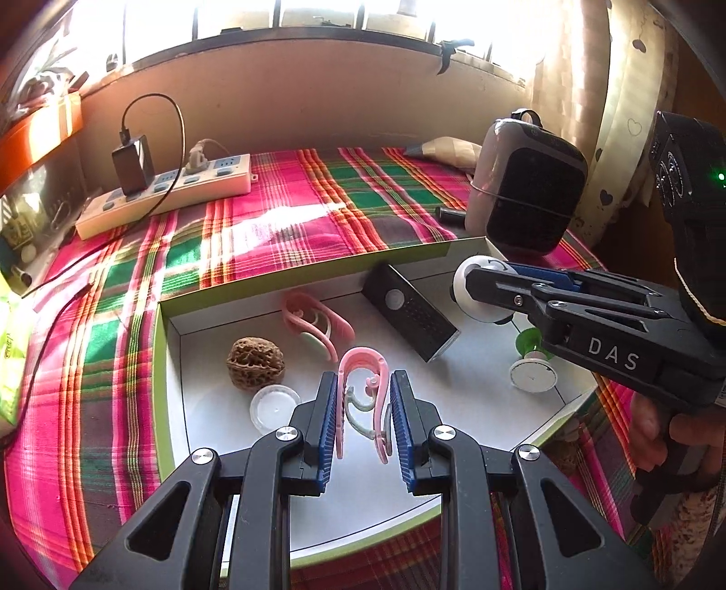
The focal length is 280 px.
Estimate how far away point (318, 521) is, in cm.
10.5
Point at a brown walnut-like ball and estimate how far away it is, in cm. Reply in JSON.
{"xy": [255, 363], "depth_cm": 13.0}
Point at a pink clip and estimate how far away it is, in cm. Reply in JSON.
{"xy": [298, 304], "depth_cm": 16.6}
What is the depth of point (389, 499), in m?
0.116
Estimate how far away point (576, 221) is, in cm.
66.8
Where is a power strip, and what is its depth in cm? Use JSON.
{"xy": [228, 177], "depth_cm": 25.9}
